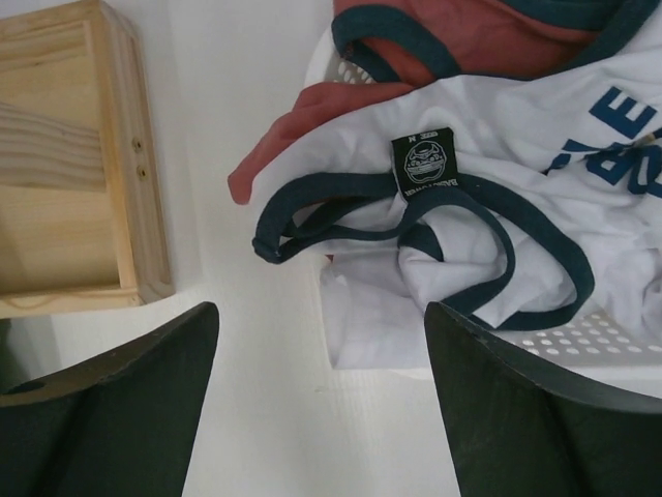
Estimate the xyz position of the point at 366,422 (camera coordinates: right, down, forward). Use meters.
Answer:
(0.031, 0.147, 0.348)

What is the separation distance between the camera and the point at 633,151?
22.2 centimetres

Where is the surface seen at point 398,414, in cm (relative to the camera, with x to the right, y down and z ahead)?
(5.8, 13.8, 34.3)

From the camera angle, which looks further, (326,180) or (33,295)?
(33,295)

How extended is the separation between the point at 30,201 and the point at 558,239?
1.459 ft

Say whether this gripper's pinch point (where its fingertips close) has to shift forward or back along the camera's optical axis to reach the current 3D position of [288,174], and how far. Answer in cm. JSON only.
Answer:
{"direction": "forward", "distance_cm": 7.1}

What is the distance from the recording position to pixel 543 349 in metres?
0.255

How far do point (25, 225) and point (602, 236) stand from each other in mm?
477

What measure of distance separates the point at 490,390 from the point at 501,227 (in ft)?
0.566

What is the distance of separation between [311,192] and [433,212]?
77 mm

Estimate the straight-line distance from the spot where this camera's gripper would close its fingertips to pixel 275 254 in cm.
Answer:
7.3

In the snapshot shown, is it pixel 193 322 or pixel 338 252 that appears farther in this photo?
pixel 338 252

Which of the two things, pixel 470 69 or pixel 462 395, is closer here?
pixel 462 395

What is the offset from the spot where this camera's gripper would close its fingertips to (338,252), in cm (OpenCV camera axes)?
(0.8, -2.0, 9.6)

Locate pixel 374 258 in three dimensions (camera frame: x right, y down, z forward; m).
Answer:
(0.026, 0.004, 0.242)

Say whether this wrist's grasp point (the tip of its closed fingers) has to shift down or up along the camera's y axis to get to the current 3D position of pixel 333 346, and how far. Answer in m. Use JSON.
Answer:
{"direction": "down", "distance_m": 0.035}

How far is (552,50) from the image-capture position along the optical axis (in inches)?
9.45

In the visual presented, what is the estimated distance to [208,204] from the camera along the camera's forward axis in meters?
0.354

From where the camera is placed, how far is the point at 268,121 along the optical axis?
33.9 cm

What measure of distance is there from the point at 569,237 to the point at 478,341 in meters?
0.187

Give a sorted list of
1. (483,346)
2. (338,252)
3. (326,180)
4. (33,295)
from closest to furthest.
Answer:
(483,346), (326,180), (338,252), (33,295)

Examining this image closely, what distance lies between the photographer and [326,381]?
35.1cm

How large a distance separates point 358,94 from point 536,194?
12.2cm

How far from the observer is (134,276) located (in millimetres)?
314

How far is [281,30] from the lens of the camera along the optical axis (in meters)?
0.330

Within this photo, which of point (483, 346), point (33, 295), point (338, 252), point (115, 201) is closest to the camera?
point (483, 346)

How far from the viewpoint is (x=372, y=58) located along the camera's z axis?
250mm
